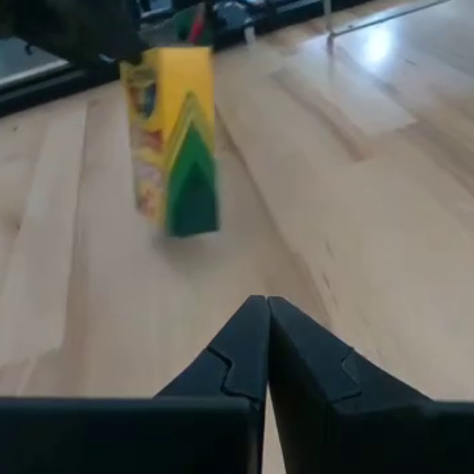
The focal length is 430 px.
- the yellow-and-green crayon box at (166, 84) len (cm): 9
